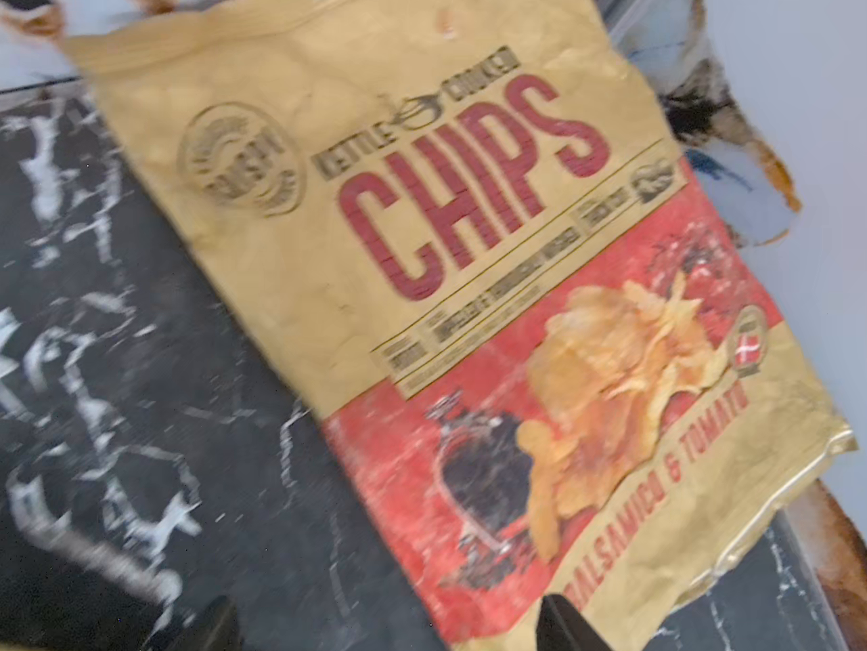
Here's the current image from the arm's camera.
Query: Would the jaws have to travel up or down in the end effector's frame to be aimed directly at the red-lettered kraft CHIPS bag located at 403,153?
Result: up
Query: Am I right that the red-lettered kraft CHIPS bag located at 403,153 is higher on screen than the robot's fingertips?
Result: yes
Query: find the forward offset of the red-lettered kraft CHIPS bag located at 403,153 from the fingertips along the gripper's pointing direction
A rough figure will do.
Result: roughly 14 cm
